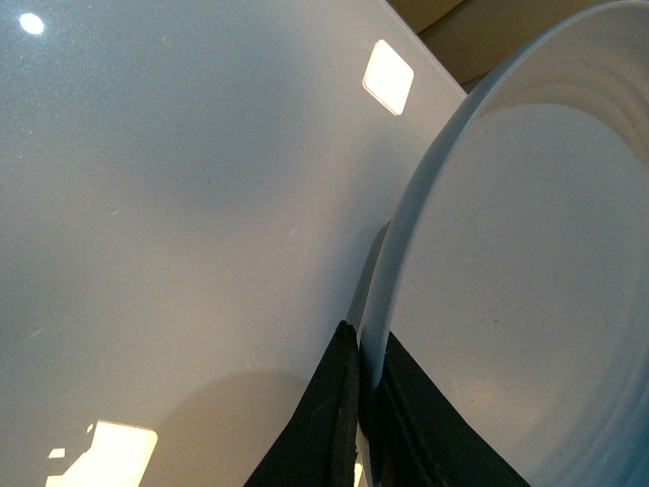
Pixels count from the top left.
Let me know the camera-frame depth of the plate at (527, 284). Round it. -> Depth: 0.14 meters.
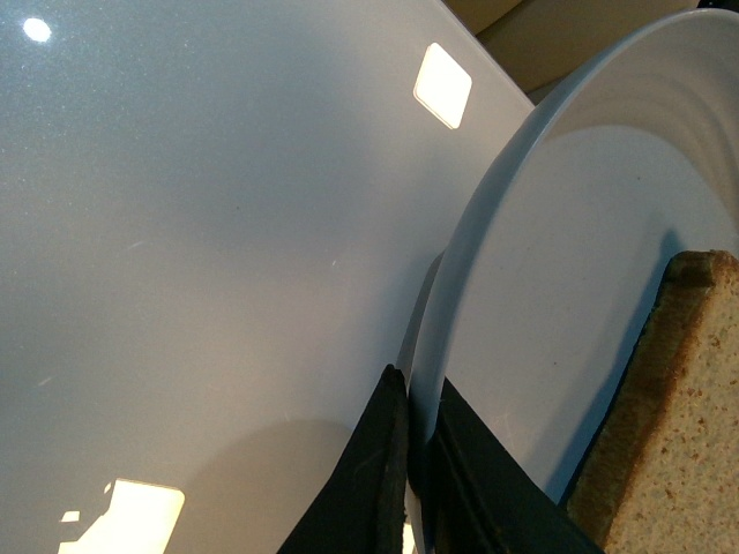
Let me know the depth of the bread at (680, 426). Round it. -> Depth: 0.14 meters.
